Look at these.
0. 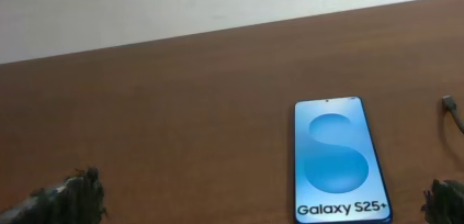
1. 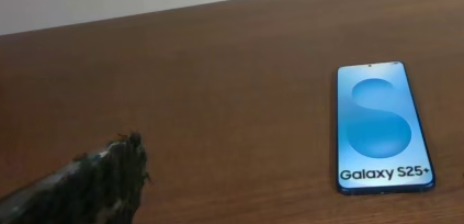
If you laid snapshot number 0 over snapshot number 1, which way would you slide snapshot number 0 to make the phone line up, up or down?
up

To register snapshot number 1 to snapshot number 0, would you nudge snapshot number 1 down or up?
down

